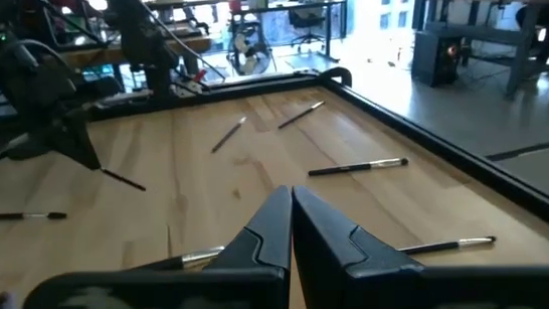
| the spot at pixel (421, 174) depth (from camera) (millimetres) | 417 |
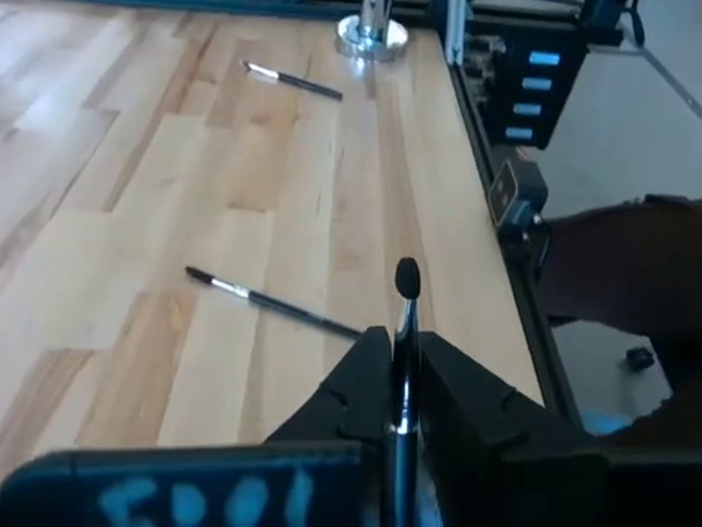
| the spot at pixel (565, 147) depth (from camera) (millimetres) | 1978 |
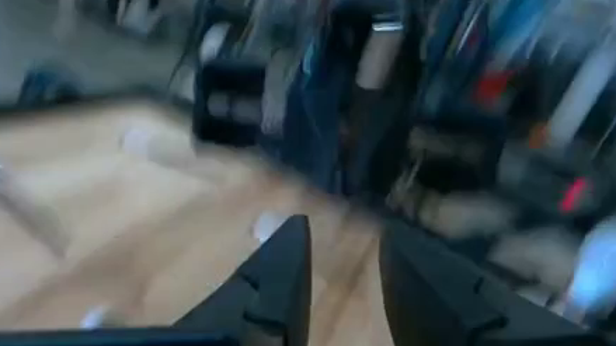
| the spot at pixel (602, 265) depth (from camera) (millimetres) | 444 |
